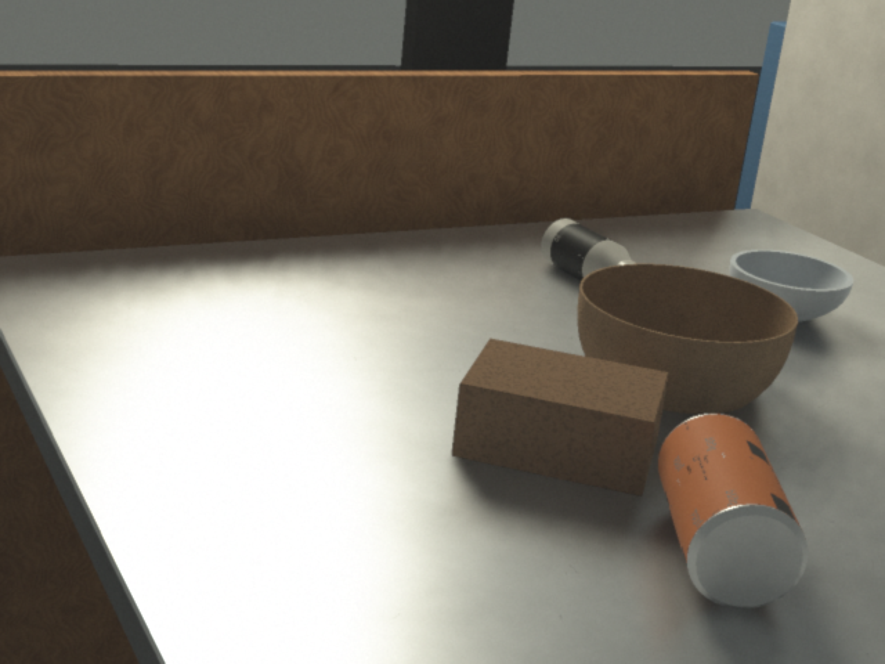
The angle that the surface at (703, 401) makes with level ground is 60 deg.
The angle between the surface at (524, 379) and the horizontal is 0 deg.
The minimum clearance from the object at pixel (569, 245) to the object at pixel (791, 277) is 7.8 cm.
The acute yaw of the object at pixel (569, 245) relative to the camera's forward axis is 33 deg.
